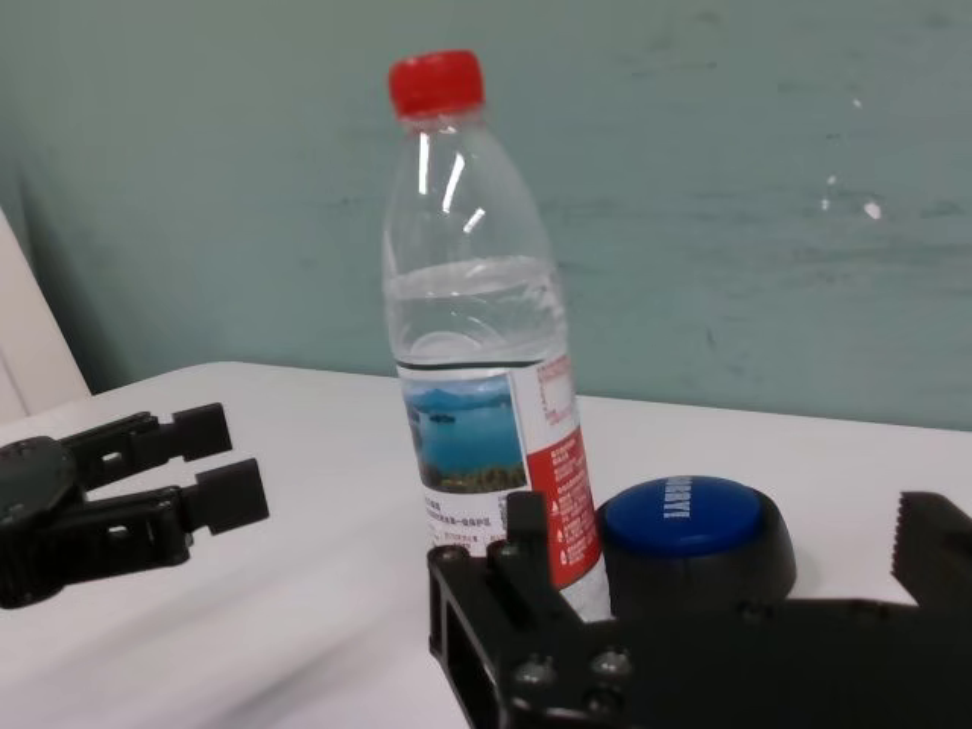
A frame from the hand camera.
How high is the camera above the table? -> About 8.0 inches.
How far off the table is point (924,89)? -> About 7.3 inches.
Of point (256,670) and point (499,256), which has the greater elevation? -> Point (499,256).
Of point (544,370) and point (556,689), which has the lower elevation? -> Point (544,370).
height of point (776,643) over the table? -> About 5.4 inches.
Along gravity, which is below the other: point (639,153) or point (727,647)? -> Point (727,647).
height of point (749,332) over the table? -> About 2.1 inches.
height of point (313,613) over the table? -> About 0.0 inches.
